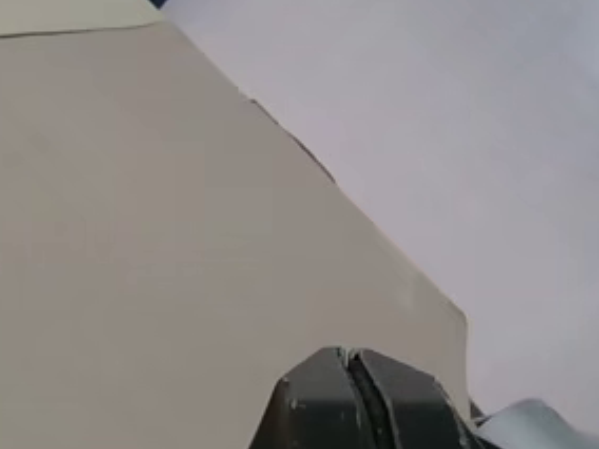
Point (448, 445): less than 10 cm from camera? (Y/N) Y
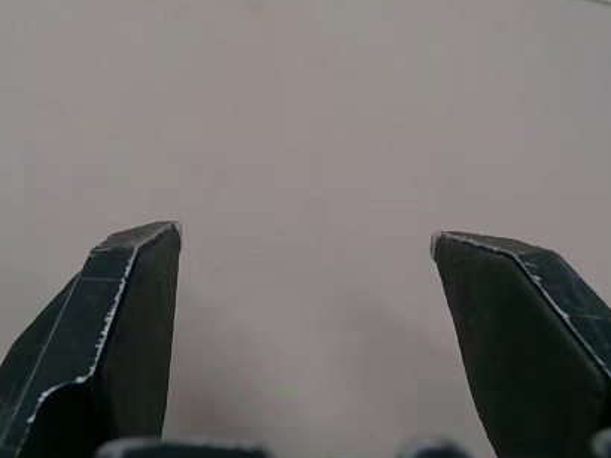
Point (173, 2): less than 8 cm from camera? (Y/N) N
